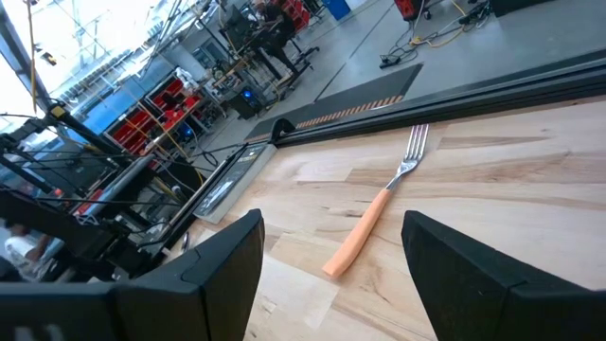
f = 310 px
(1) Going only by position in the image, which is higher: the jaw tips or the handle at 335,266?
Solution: the jaw tips
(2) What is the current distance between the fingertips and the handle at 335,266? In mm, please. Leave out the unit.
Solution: 200
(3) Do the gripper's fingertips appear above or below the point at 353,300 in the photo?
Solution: above
